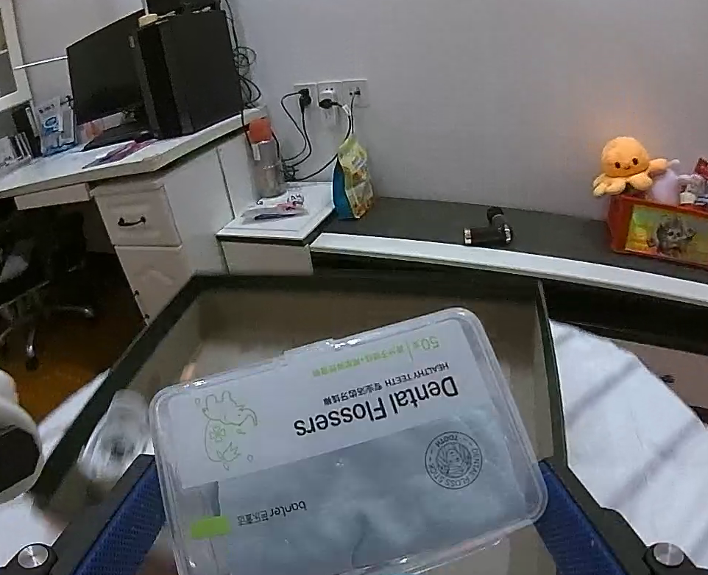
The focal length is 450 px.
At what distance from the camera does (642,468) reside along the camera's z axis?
22.0 centimetres

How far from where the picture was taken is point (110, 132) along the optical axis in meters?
1.574

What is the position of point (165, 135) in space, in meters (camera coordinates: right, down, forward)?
(-0.558, -0.469, 1.228)

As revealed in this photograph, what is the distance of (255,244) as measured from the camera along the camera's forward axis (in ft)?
4.176

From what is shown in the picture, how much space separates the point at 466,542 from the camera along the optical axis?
0.283ft

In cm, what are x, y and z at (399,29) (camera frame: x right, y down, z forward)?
(13.2, -75.4, 116.6)

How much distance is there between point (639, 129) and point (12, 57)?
8.987 ft

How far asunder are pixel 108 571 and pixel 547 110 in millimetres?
1342

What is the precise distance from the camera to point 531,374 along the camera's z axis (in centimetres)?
29.9

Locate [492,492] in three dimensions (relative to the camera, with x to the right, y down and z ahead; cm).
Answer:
(3.2, 4.5, 9.1)

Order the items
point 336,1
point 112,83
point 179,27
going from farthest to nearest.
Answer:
point 112,83 > point 336,1 > point 179,27

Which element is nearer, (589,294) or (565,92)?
(589,294)

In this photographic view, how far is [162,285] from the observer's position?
1289 millimetres

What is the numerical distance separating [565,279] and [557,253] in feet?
0.353

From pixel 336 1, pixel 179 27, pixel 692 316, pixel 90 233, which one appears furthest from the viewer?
pixel 90 233

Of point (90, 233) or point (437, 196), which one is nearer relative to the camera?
point (437, 196)

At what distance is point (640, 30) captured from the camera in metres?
0.895

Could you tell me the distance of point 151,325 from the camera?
1.035ft

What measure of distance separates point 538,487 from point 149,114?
1418 mm

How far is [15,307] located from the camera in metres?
1.607

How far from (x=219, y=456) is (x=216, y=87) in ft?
4.608

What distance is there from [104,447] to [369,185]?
123.7 centimetres
